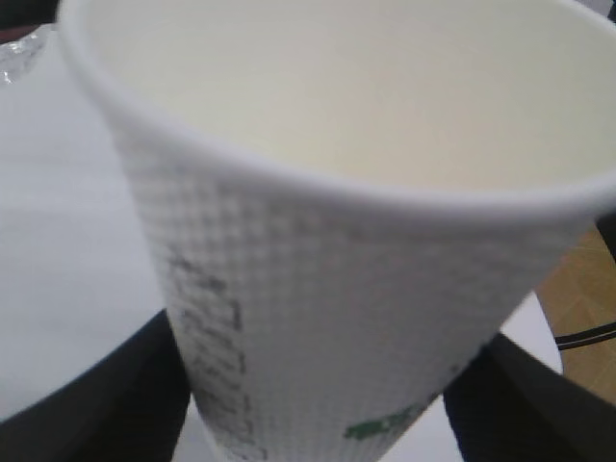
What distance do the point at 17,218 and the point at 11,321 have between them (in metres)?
0.086

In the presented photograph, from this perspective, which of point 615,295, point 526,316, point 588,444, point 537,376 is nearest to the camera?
point 588,444

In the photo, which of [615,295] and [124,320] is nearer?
[124,320]

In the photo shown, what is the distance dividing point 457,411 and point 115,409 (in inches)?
2.87

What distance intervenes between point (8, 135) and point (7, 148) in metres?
0.022

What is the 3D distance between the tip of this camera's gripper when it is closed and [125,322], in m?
0.154

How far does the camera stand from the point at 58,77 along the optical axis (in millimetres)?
457

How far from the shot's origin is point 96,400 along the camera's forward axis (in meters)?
0.077

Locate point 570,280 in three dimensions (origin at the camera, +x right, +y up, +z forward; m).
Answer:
(0.688, -0.171, 1.254)

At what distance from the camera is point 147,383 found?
3.59 inches

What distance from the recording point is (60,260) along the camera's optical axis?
272 mm

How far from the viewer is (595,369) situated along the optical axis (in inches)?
37.20

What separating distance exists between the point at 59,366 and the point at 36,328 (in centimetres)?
2.9

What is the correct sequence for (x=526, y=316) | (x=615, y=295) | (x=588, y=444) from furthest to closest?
(x=615, y=295) > (x=526, y=316) > (x=588, y=444)

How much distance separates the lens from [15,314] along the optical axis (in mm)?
240

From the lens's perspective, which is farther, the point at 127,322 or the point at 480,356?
the point at 127,322

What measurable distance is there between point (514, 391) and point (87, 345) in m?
0.205

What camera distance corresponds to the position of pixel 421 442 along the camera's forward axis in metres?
0.209

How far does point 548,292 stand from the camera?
1218 millimetres

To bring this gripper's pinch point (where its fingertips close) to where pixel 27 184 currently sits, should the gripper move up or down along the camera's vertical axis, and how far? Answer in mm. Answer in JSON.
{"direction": "up", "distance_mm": 56}

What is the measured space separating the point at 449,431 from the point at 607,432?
164 millimetres

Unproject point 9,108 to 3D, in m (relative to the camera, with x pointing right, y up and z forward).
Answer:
(-0.252, 0.090, 0.403)

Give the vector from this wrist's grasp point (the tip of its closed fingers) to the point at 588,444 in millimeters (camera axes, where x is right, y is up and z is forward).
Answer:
(35, 5, -56)

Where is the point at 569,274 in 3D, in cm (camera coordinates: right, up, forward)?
(69.5, -15.8, 127.1)

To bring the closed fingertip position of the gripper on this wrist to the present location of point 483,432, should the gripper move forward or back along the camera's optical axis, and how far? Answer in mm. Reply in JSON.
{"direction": "back", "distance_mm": 25}

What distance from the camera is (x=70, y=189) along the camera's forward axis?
32.4 cm
